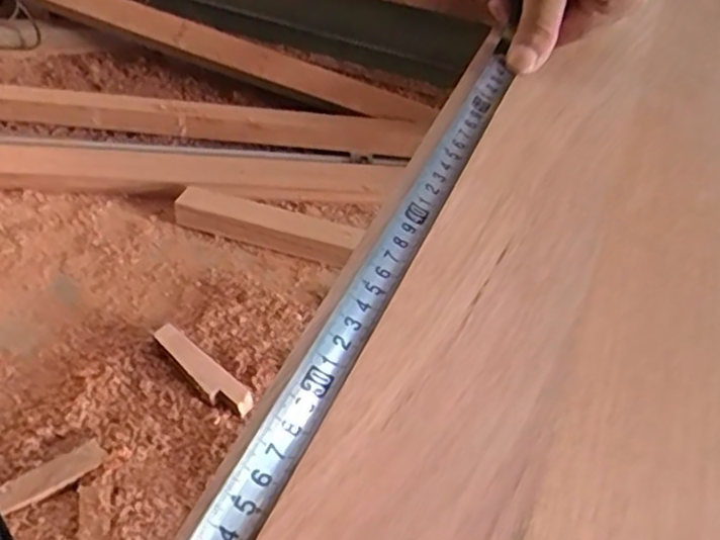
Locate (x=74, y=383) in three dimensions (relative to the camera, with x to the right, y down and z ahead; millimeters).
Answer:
(-496, 198, 1211)

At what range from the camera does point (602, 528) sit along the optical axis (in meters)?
0.219

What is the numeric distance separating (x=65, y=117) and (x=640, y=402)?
165.8 cm

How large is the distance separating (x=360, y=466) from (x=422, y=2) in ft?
4.618

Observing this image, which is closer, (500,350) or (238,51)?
(500,350)

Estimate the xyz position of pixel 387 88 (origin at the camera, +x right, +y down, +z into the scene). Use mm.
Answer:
(66, -433, 1663)

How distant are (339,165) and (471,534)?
1.410 metres

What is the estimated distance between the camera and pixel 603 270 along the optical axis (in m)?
0.300

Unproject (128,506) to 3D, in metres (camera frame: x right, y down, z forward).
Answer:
(-0.352, 0.360, 1.061)

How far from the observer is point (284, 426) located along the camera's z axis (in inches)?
9.06

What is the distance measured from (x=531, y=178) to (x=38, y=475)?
1.010 m

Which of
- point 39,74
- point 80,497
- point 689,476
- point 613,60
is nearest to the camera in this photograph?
point 689,476

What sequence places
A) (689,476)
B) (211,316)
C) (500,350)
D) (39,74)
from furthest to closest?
(39,74), (211,316), (500,350), (689,476)

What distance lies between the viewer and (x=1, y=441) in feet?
3.677

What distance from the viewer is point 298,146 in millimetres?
1640

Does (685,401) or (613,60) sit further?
(613,60)

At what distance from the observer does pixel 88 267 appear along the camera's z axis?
55.22 inches

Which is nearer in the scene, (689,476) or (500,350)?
(689,476)

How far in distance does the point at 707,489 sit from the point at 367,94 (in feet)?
4.934

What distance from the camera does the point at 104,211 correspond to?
59.00 inches

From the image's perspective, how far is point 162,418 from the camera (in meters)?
1.180

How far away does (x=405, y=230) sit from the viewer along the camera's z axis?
0.301 meters

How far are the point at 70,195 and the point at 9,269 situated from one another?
0.727 ft
